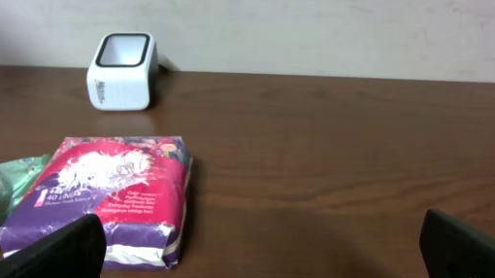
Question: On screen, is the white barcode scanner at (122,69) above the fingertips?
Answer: Yes

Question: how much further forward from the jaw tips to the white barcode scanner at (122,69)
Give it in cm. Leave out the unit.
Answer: 37.1

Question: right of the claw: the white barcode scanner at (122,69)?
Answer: No

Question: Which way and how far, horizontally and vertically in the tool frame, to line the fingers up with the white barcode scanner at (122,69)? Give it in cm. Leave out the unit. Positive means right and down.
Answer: -19.6, 4.1

